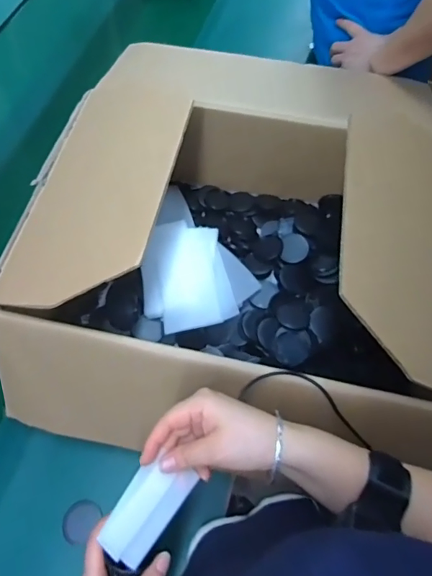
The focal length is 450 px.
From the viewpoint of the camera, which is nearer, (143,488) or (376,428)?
(143,488)

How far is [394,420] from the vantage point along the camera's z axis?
0.545 metres

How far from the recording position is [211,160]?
97.9 centimetres

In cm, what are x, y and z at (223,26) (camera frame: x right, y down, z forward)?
(1.9, -69.1, 112.5)

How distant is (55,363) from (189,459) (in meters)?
0.234

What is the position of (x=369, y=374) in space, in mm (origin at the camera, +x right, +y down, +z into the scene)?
(218, 120, 678)

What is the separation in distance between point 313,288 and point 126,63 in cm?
46.5

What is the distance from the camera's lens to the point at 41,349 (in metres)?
0.537

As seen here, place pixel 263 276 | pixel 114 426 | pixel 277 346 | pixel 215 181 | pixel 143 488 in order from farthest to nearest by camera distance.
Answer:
1. pixel 215 181
2. pixel 263 276
3. pixel 277 346
4. pixel 114 426
5. pixel 143 488

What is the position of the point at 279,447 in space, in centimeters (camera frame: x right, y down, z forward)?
(5.2, 13.3, 40.0)

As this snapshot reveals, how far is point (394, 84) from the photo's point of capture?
762 mm

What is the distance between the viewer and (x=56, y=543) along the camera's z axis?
65.8 centimetres

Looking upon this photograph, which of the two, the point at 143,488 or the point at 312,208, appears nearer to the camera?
the point at 143,488

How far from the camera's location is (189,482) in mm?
425

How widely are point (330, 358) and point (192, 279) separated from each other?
0.790 feet

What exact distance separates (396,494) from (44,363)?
0.399 m

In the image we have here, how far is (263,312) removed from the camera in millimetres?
722

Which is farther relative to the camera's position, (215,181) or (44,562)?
(215,181)

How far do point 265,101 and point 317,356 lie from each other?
0.433 meters

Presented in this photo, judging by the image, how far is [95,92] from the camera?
65.4 cm

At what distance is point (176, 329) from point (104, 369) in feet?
0.540

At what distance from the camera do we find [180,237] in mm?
757

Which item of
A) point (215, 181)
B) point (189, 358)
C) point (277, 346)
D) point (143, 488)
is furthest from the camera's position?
point (215, 181)
